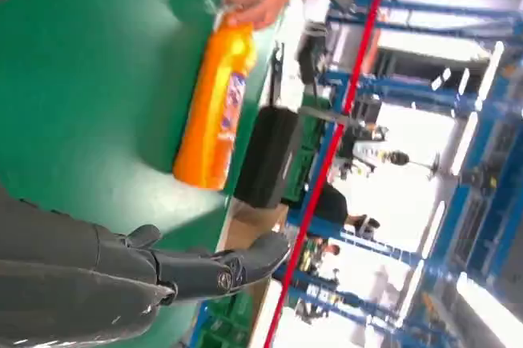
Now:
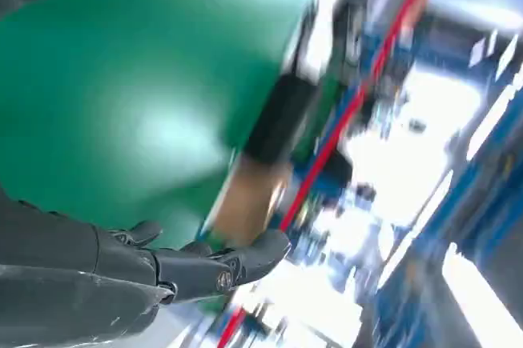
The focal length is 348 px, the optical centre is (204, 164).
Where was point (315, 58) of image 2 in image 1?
[289, 101]
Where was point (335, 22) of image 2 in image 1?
[301, 62]
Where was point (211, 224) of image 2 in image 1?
hidden
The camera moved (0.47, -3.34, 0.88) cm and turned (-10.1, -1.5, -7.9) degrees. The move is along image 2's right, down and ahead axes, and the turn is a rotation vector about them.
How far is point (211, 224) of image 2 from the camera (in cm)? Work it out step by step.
Match in image 1: hidden, so can't triangulate
Estimated depth ≈ 104.5 cm
